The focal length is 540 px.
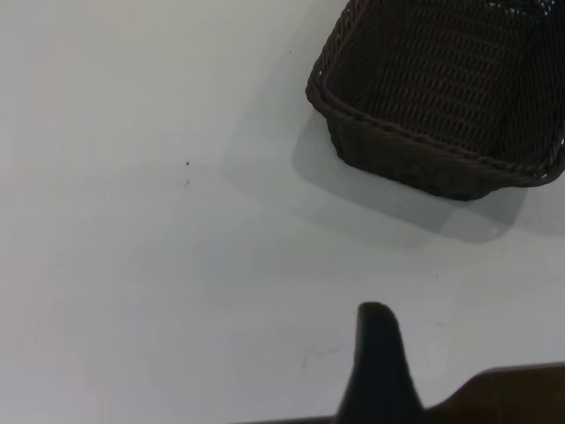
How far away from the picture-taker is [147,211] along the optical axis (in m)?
0.473

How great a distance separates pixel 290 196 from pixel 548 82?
0.236 metres

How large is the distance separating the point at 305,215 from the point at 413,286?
10.8 centimetres

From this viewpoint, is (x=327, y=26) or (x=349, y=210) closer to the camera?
(x=349, y=210)

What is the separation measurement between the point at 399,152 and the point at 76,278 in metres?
0.280

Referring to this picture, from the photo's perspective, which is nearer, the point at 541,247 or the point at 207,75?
the point at 541,247

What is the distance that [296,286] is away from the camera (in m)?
0.440

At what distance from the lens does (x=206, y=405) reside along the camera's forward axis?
0.402 meters

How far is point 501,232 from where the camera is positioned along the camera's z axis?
455mm

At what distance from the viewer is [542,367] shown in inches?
16.06

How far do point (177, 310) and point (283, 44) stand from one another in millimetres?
290

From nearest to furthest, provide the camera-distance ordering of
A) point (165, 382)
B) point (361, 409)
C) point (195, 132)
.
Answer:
point (361, 409) → point (165, 382) → point (195, 132)

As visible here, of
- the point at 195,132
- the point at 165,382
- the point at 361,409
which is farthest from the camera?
the point at 195,132

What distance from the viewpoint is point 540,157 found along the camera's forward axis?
1.313 feet

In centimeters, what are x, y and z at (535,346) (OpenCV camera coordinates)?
(18.7, 9.7, 41.4)

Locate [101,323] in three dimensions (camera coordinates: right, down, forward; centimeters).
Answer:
(-14.8, 8.3, 43.1)

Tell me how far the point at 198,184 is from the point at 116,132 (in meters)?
0.098

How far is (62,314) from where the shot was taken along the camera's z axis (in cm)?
43.5

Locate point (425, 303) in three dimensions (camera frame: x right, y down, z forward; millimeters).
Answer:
(109, 68, 431)

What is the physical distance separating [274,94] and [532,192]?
0.251m

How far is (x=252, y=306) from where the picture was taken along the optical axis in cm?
43.3

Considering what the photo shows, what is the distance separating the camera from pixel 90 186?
486 millimetres

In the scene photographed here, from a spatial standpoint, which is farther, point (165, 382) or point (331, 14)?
point (331, 14)
